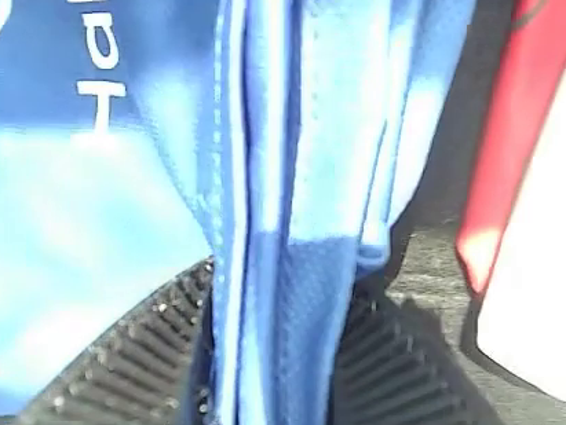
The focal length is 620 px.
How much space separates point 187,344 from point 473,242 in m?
0.134

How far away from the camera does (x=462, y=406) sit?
91 mm

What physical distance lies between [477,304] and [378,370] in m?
0.141

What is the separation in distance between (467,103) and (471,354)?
92 mm

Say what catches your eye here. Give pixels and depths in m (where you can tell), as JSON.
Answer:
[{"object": "blue shirt", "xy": [292, 164]}, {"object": "red shirt", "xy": [546, 55], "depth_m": 0.193}]

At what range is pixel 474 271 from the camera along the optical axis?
0.216 meters

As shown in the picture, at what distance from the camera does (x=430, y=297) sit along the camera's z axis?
0.227 m

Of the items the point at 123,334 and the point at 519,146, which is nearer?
the point at 123,334

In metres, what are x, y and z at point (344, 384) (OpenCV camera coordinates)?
(0.009, 0.026, 0.096)

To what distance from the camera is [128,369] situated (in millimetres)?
99

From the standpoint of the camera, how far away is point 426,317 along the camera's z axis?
0.230 m

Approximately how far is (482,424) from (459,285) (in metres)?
0.142

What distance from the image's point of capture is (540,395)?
238 mm

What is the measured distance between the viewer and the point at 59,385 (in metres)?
0.094

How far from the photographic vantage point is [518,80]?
197mm

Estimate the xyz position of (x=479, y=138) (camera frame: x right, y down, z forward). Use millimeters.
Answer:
(67, -25, 211)

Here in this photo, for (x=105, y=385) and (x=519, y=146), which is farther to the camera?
(x=519, y=146)
